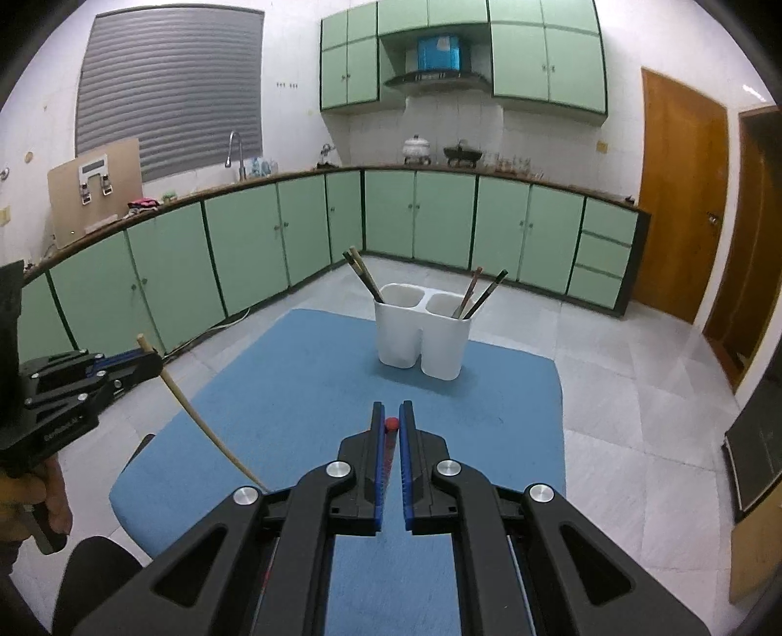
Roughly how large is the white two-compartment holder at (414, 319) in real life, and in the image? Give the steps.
Actual size ≈ 14.4 cm
Opposite edges: (375, 318), (467, 341)
Size in the image = √((467 - 375)² + (341 - 318)²) = 95 px
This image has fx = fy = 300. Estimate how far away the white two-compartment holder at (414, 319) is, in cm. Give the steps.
Depth = focal length × actual size / size in the image = 300 × 14.4 / 95 = 45.5 cm
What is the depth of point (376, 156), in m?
2.58
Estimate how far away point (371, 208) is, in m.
2.31
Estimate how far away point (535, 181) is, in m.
1.57
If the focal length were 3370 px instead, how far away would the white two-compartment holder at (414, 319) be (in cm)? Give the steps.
Depth = focal length × actual size / size in the image = 3370 × 14.4 / 95 = 510.8 cm
